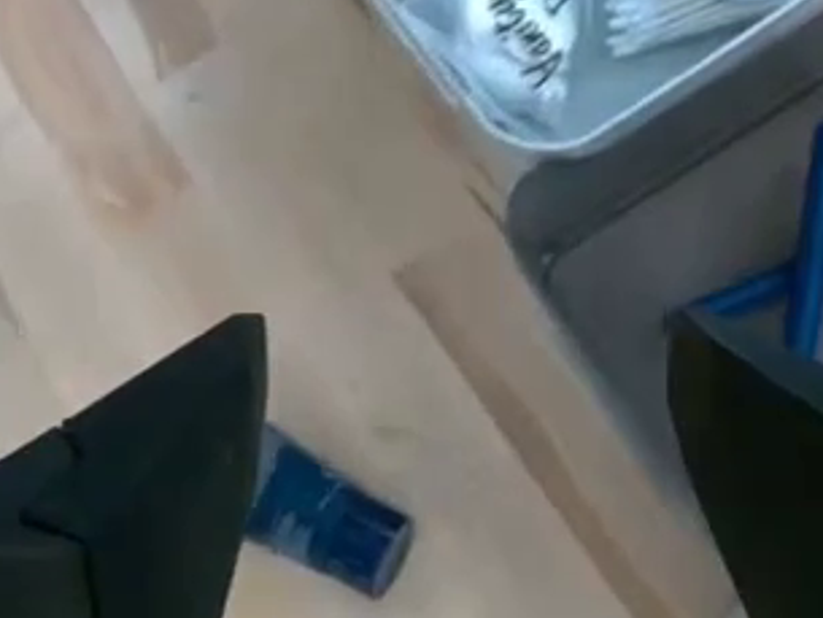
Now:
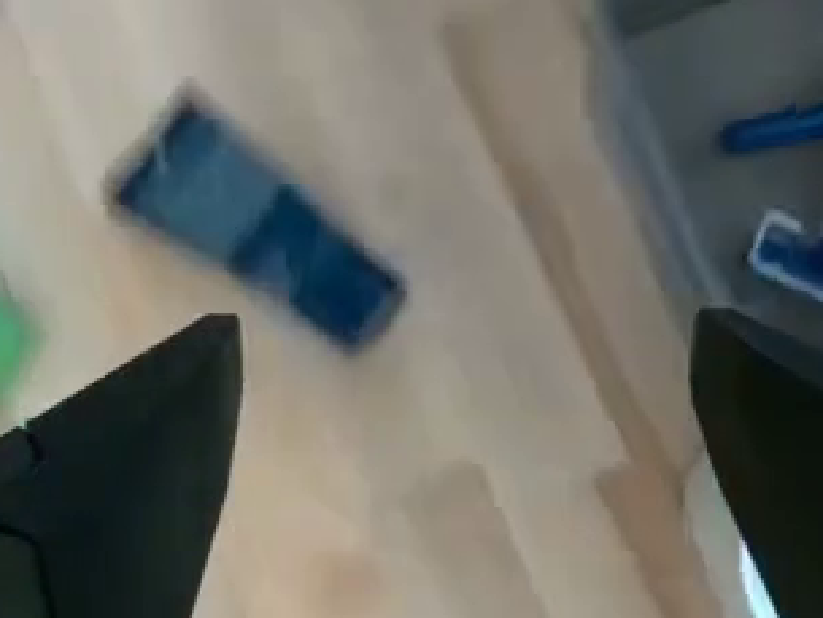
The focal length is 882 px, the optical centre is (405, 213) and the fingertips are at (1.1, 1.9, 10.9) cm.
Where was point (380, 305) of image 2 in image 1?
[391, 546]
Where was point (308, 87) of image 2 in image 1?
[293, 352]
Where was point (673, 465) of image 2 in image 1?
out of view
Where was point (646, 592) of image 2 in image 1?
out of view
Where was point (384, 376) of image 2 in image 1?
[408, 614]
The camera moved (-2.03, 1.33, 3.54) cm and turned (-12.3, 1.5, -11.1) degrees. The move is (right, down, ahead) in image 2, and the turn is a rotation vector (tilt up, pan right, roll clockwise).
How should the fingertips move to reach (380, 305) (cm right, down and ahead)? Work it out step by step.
Match in image 1: (391, 546)
Lens distortion: small
Corrected for the turn = (391, 546) rotated by (12.3, -1.5, 11.1) degrees = (326, 334)
Parallax in x = 326 - 380 = -54 px
Pixels from centre = 326 - 405 = -79 px
Depth = (focal length × move right - pixels from centre × move ahead) / parallax = (882 × (-2.03) - (-79) × 3.54) / (-54) = (-1790.46 - (-279.66)) / (-54) = -1510.8 / (-54) = 28.0 cm
Right of the camera = (x - centre x) × depth / focal length = (380 - 405) × 28.0 / 882 = -0.8 cm
Down from the camera = (y - centre y) × depth / focal length = (305 - 213) × 28.0 / 882 = 2.9 cm
Offset = (right, down, depth) - fingertips = (-0.8, 2.9, 28.0) - (1.1, 1.9, 10.9) = (-1.9, 1.0, 17.1) cm
Between the fingers? no
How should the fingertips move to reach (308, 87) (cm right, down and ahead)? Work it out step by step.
Match in image 1: (293, 352)
Lens distortion: small
Corrected for the turn = (293, 352) rotated by (12.3, -1.5, 11.1) degrees = (264, 137)
Parallax in y = 137 - 87 = 50 px
Pixels from centre = 137 - 213 = -76 px
Depth = (focal length × move down - pixels from centre × move ahead) / parallax = (882 × 1.33 - (-76) × 3.54) / 50 = (1173.06 - (-269.04)) / 50 = 1442.1 / 50 = 28.8 cm
Right of the camera = (x - centre x) × depth / focal length = (308 - 405) × 28.8 / 882 = -3.2 cm
Down from the camera = (y - centre y) × depth / focal length = (87 - 213) × 28.8 / 882 = -4.1 cm
Offset = (right, down, depth) - fingertips = (-3.2, -4.1, 28.8) - (1.1, 1.9, 10.9) = (-4.3, -6.0, 17.9) cm
Between the fingers? no
